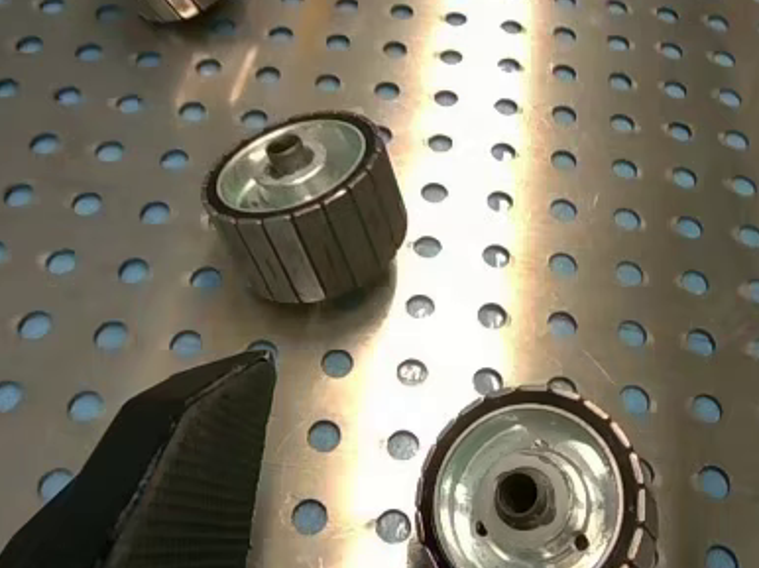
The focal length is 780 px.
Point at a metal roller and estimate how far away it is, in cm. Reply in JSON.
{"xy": [301, 197], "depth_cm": 13.5}
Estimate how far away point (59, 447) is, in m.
0.133
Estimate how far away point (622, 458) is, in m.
0.116
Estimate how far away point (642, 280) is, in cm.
16.5
